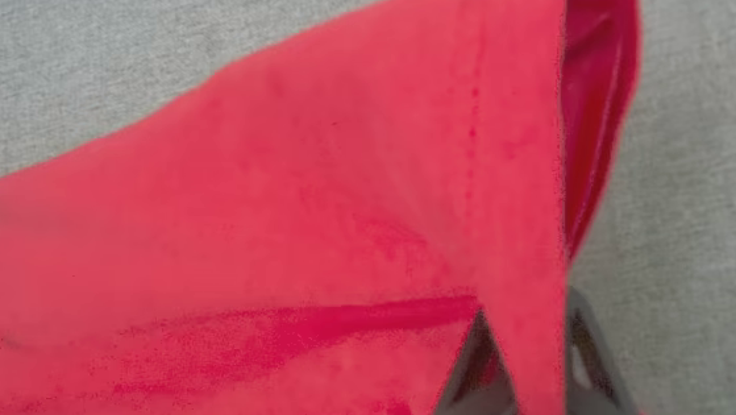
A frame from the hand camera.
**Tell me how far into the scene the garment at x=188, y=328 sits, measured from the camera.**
Maybe 18.0 centimetres.

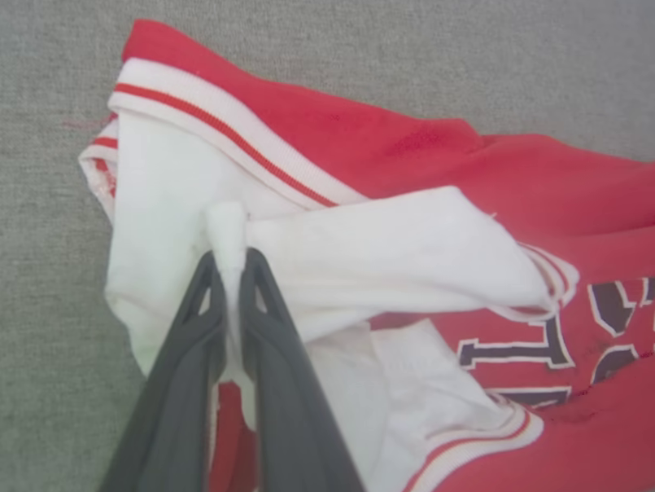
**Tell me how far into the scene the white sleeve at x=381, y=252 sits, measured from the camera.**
Maybe 14.3 centimetres.

